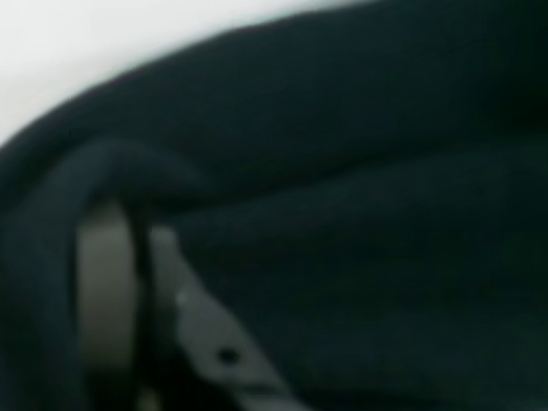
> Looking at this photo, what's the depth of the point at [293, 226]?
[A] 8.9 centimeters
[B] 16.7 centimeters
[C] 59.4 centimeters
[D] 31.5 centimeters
[B] 16.7 centimeters
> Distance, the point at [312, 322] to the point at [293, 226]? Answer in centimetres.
2.3 centimeters
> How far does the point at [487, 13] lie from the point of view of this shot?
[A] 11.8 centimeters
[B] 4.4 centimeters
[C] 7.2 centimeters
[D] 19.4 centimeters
[D] 19.4 centimeters
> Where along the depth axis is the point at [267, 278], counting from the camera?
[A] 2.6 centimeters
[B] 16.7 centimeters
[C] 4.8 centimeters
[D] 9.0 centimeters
[B] 16.7 centimeters
